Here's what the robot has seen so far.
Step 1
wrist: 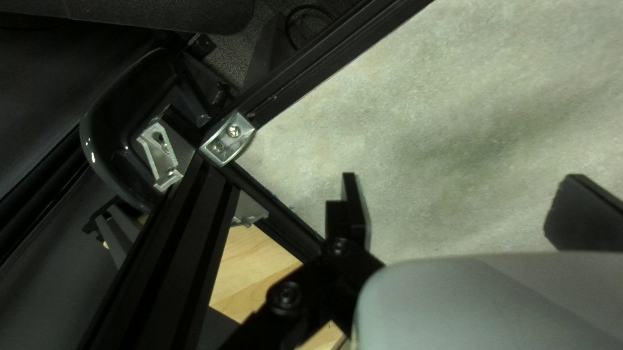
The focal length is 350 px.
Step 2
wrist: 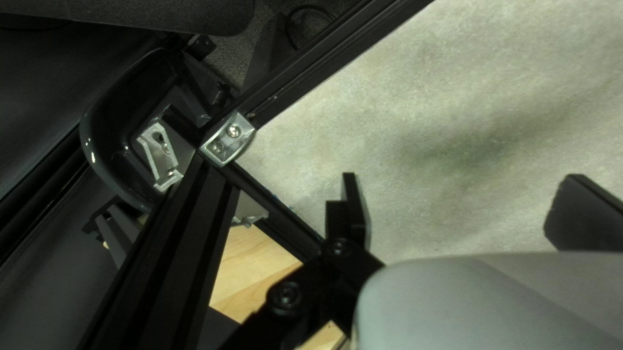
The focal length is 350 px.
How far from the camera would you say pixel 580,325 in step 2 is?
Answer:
Looks like 6.5 cm.
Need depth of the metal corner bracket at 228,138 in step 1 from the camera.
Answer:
Roughly 22.6 cm.
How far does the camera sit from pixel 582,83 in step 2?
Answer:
Looks like 21.3 cm.
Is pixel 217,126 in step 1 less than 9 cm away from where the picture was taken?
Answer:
No.
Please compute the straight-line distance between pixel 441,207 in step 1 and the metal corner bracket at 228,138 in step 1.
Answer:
About 17.4 cm apart.
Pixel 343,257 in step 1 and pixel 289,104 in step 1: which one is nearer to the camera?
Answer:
Looks like pixel 343,257 in step 1.
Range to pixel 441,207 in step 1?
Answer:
The camera is 27.7 cm from pixel 441,207 in step 1.
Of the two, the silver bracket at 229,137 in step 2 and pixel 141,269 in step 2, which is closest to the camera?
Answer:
pixel 141,269 in step 2
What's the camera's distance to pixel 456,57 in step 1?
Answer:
It's 20.3 cm away.
